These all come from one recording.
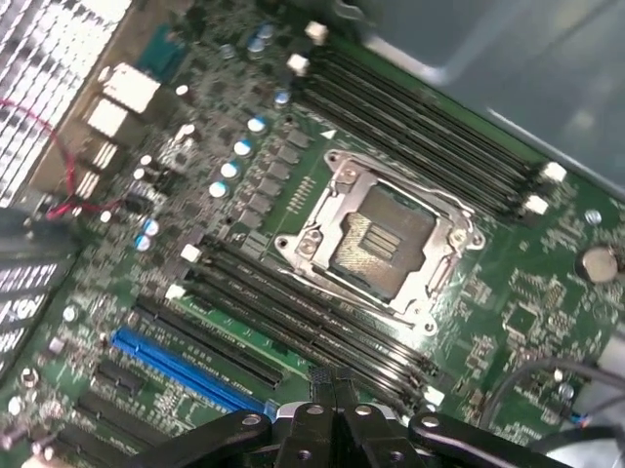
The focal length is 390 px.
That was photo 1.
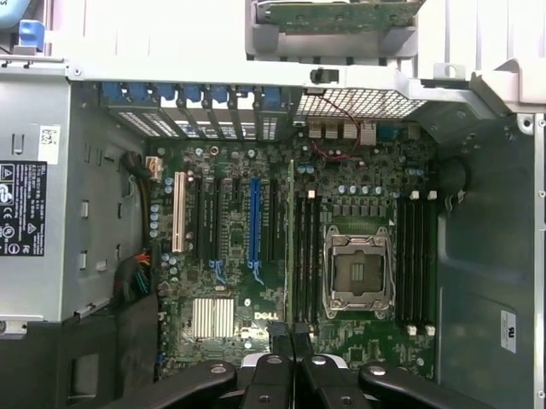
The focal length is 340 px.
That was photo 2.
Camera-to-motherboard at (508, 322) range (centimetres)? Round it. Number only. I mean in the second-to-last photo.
22
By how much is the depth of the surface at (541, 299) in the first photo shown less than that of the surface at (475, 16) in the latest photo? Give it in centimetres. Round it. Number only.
19
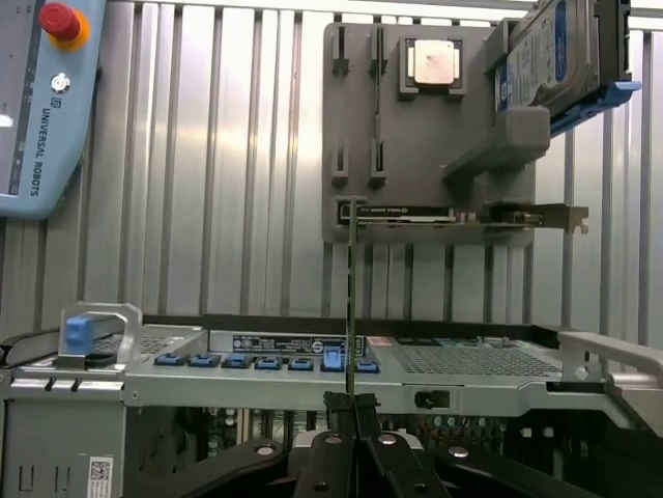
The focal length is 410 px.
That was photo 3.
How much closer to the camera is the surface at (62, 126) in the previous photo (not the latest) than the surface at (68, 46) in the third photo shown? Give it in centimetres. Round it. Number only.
14
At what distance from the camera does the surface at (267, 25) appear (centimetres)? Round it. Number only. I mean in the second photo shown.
36
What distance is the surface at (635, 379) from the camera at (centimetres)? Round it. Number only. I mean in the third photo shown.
24
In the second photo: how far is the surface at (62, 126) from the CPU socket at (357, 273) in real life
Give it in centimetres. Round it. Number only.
31
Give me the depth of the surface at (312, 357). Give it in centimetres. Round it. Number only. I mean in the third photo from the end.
21
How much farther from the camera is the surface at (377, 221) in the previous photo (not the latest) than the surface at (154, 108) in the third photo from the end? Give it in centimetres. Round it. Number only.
18
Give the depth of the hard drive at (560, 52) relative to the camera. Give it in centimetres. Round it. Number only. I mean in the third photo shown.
29
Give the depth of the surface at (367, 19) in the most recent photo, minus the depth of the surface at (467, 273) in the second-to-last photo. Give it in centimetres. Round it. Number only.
8
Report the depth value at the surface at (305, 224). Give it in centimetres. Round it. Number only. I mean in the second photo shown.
38
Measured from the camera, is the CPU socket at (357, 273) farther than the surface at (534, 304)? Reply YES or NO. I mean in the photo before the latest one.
YES
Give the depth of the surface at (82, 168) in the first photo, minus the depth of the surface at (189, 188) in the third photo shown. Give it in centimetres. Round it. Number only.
-20
